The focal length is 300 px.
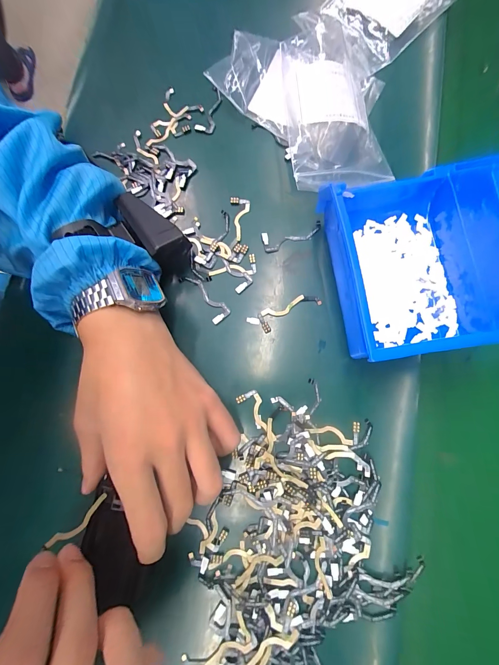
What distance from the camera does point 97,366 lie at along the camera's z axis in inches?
7.53

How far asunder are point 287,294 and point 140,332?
0.400ft

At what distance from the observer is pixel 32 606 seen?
0.468 ft

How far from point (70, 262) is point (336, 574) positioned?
0.915 feet

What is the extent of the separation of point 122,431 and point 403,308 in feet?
0.730

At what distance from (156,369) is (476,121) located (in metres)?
0.370

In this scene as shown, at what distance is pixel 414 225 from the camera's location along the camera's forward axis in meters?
0.256

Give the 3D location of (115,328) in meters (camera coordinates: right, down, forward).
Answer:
(-0.088, -0.003, 0.196)

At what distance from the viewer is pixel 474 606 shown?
0.708 ft

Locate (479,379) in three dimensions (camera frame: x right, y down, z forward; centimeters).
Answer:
(18.8, 3.8, 24.4)

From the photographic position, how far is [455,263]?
24.6 cm

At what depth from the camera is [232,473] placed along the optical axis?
9.08 inches

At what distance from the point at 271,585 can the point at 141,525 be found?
0.115m

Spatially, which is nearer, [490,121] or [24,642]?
[24,642]

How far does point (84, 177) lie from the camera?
0.753 feet

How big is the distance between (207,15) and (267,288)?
0.669 meters

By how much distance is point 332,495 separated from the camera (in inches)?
8.68

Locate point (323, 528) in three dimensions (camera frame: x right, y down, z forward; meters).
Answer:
(0.053, 0.140, 0.215)

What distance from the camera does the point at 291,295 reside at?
25.4 cm

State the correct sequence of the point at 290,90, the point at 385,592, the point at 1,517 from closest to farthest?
the point at 385,592
the point at 1,517
the point at 290,90

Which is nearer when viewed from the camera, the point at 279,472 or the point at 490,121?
the point at 279,472

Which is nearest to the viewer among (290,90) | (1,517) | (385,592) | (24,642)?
(24,642)

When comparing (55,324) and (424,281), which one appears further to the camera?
(424,281)
